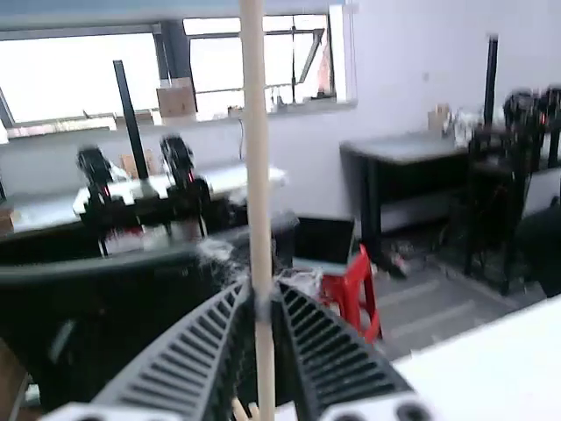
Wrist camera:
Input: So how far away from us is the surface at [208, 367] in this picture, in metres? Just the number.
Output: 0.089
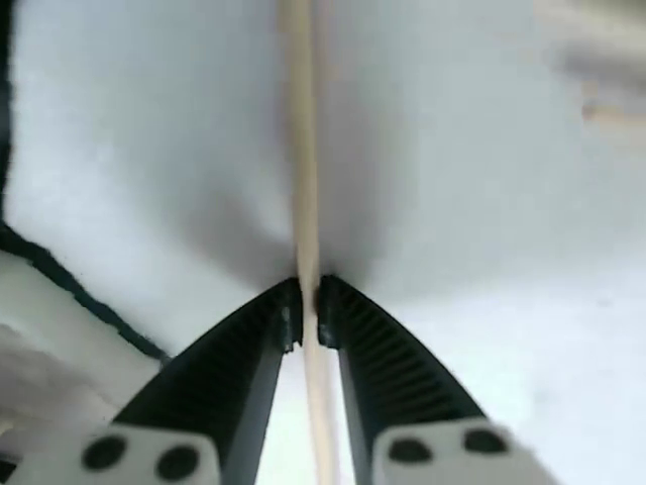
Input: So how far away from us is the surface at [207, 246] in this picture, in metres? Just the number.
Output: 0.131
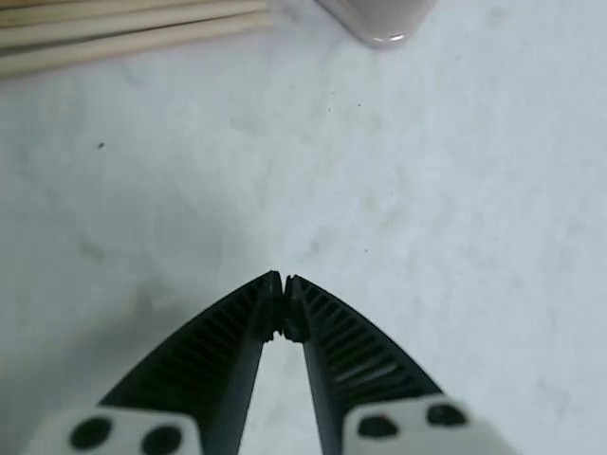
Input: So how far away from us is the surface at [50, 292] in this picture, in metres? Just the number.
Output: 0.129
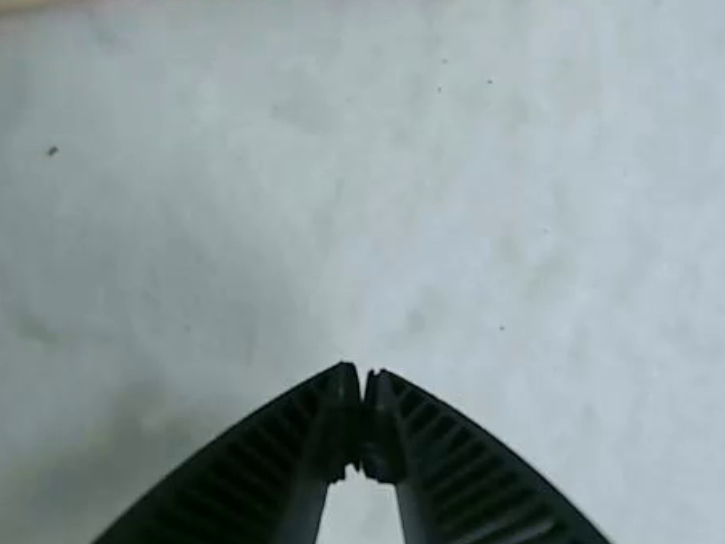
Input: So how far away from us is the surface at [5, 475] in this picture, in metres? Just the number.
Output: 0.133
